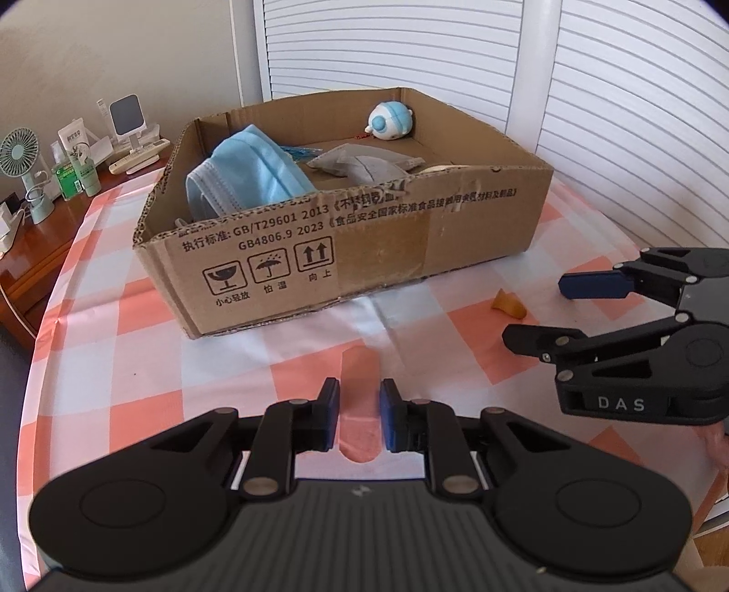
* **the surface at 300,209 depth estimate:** 15 cm
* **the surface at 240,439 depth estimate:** 9 cm
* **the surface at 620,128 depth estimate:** 27 cm
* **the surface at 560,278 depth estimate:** 22 cm
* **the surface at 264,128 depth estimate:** 33 cm
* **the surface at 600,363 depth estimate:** 11 cm
